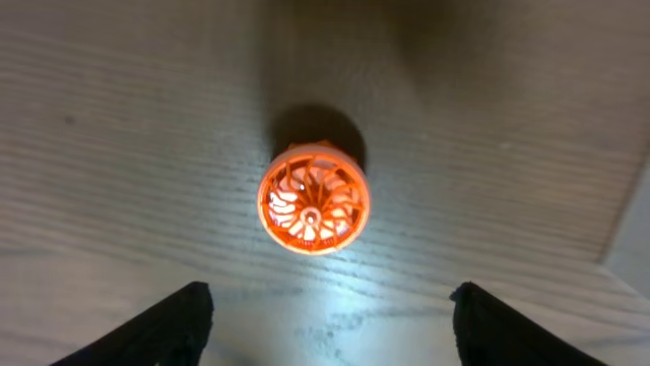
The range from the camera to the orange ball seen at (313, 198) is 143 mm.
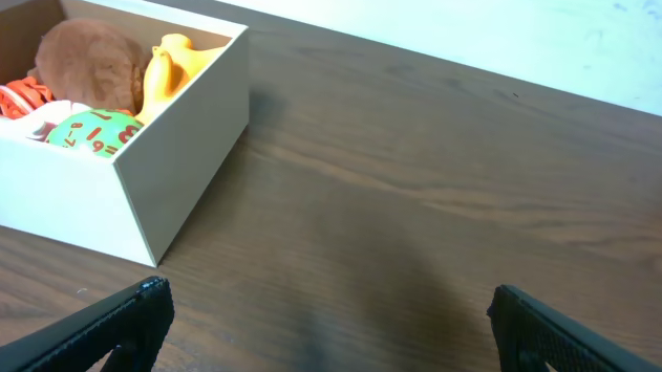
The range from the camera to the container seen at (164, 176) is 217 mm.
